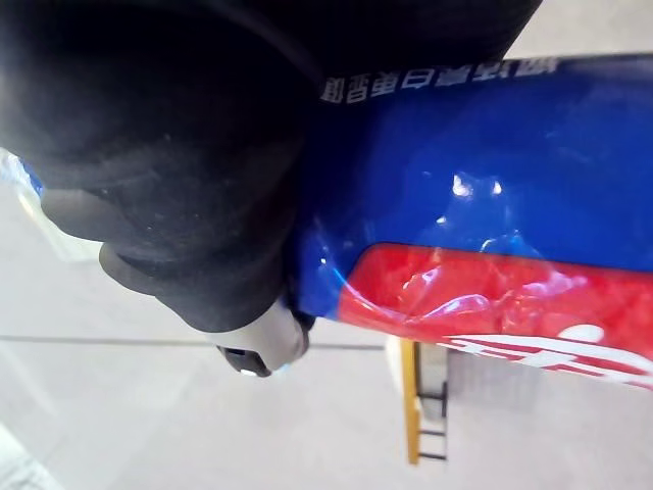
Guess how far the point at (252, 365) is from the lens. (in centimetres) Answer: 9.8
How far does the camera sit from the point at (546, 347) in centimetres? Answer: 6.9
As seen in the photo, which lies farther from the camera: the point at (542, 417) or the point at (542, 301)? Answer: point at (542, 417)
Say the depth of the point at (386, 94). (in centimetres) Answer: 6.9
How far does the camera sit from the point at (248, 244) in centimetres? Answer: 6.7
